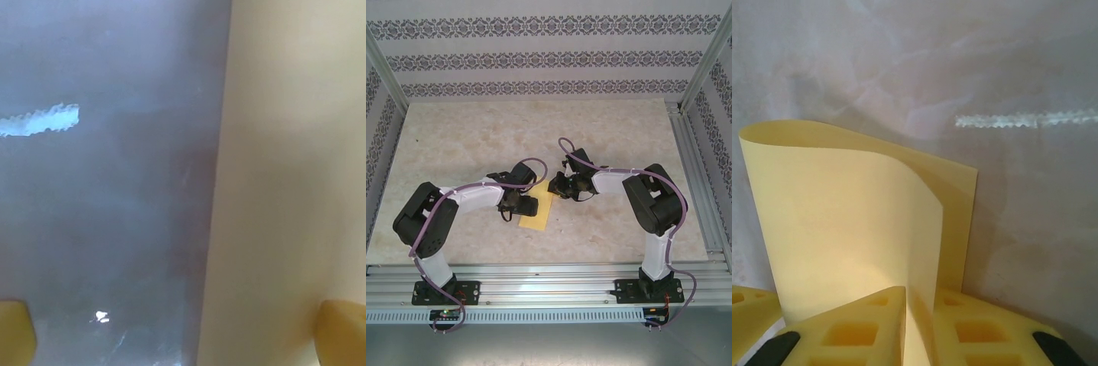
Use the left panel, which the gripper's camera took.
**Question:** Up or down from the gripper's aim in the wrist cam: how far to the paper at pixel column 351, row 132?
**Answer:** 41 mm up.

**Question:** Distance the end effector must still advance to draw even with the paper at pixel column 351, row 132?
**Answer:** 16 mm.

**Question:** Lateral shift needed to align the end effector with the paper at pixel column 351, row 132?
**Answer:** 42 mm right.

